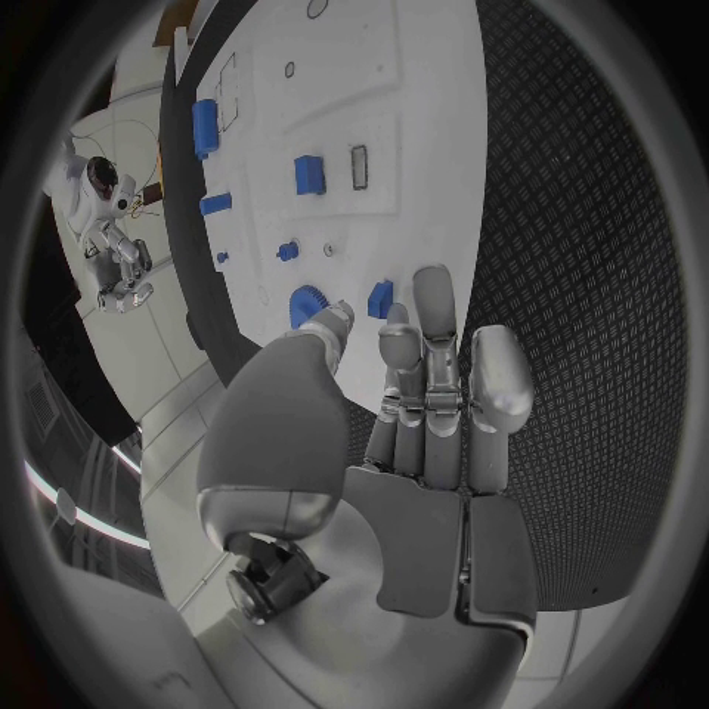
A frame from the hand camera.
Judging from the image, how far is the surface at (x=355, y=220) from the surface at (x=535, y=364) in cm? approx. 15.1 cm
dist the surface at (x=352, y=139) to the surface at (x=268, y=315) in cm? approx. 21.1 cm
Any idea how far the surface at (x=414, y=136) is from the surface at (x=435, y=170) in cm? approx. 2.1 cm
